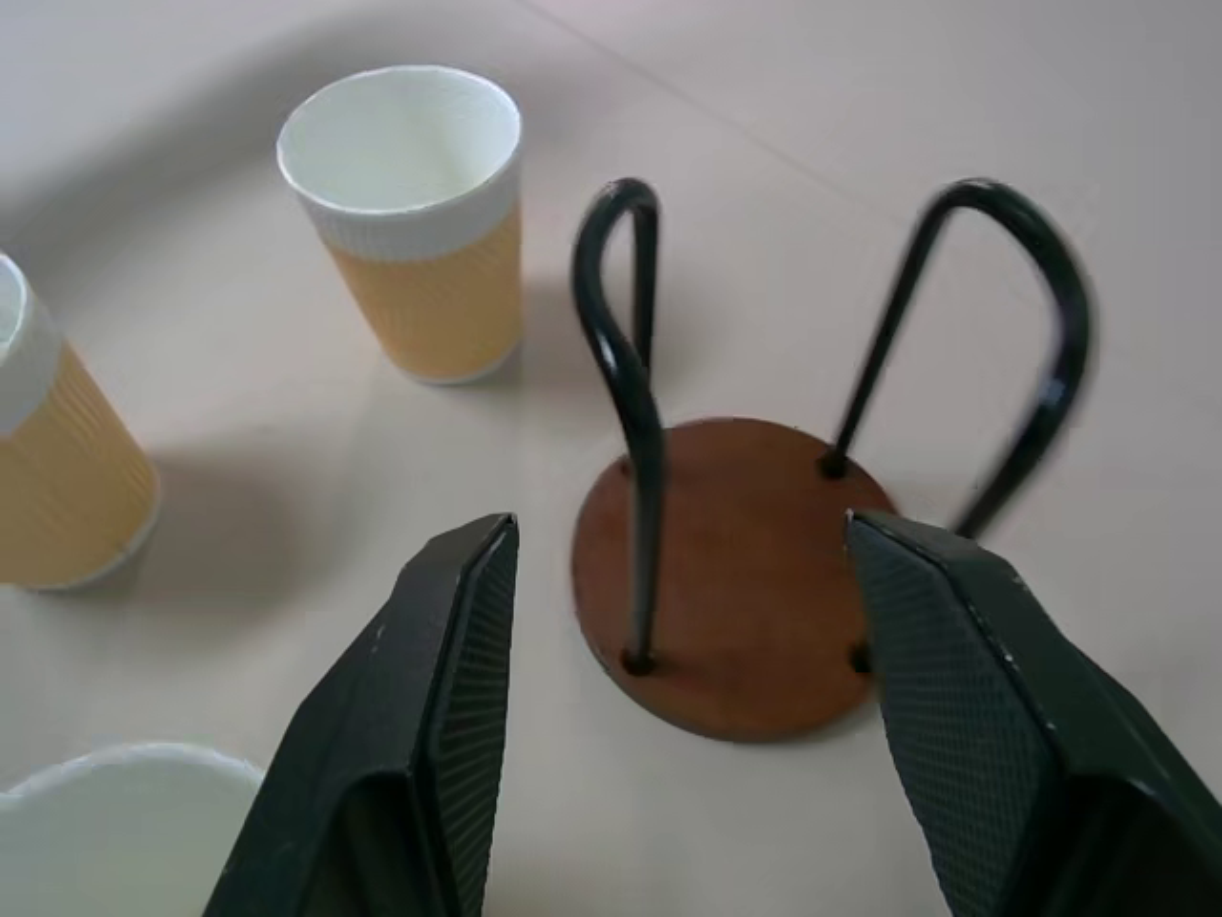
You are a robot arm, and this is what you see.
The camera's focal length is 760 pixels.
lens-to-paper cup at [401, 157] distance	0.266 metres
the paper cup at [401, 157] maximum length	0.099 metres
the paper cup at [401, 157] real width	0.062 metres
